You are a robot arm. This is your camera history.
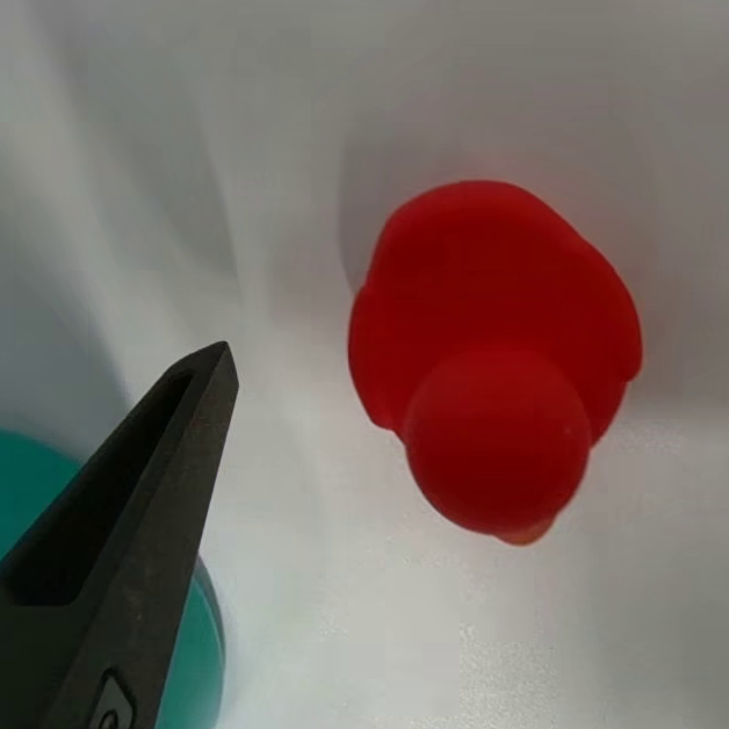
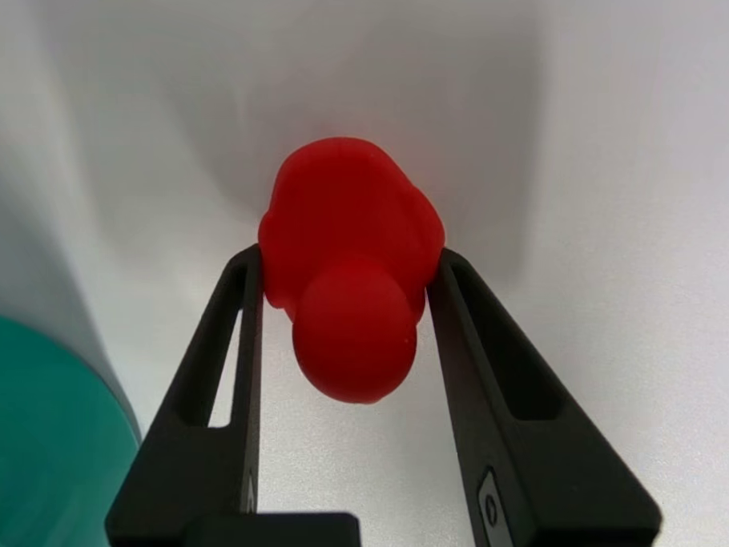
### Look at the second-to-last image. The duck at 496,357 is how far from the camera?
I'd estimate 4.1 in.

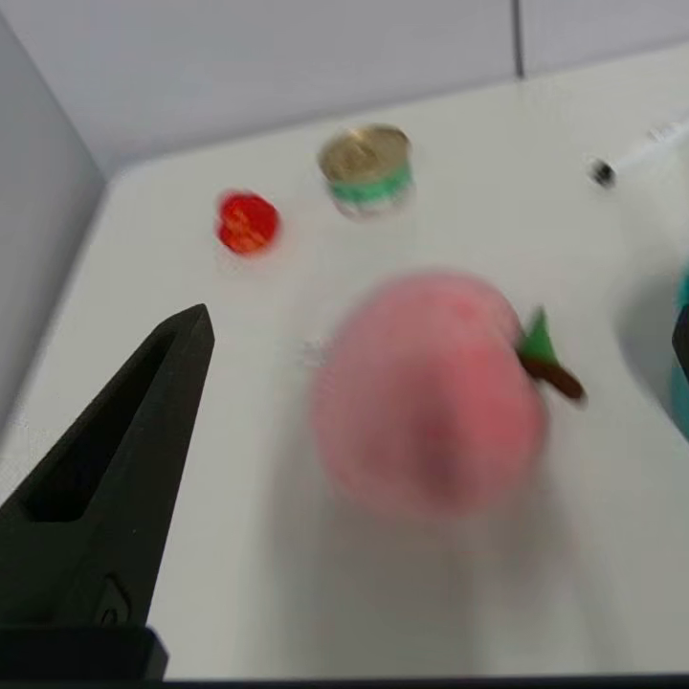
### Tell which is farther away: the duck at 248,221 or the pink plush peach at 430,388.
My answer is the duck.

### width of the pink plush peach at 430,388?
Best guess: 3.6 in.

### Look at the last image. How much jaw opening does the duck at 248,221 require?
Close to 1.7 in.

